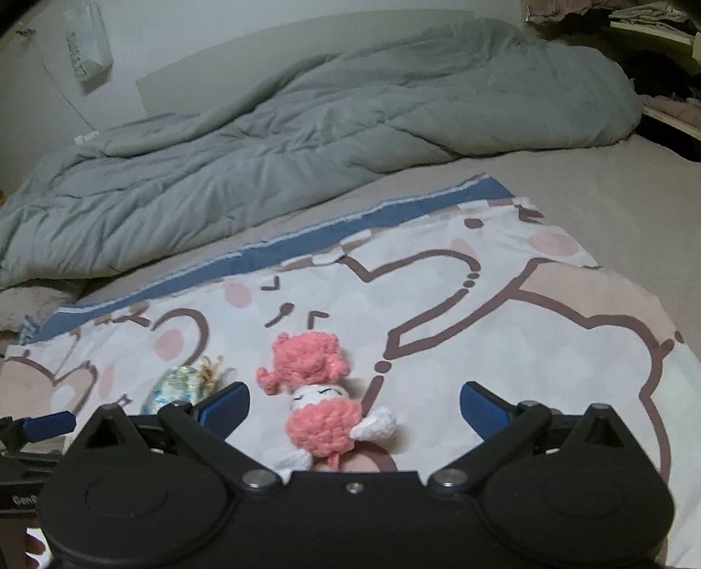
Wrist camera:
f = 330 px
Between the surface at (173, 362) and the surface at (545, 374), the object deeper in the scene is the surface at (173, 362).
The surface at (381, 204) sits 483 mm from the camera.
In the depth comparison of the surface at (336, 184) and the surface at (107, 488), the closer one is the surface at (107, 488).
Along the camera's viewing axis, the surface at (549, 112) is 543 mm out.
The estimated depth of the surface at (375, 199) from the camera is 510 mm.
Between the surface at (375, 199) and the surface at (381, 204), the distance is 33 mm.
